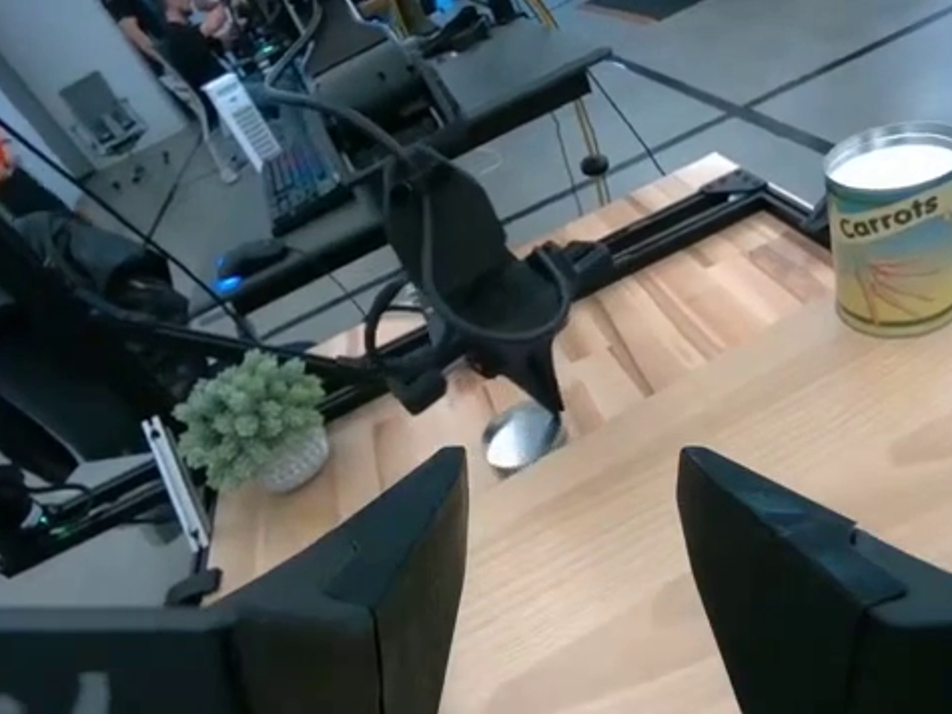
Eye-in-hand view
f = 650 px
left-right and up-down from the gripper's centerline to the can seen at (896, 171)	Right: 17.9cm, then up: 3.0cm
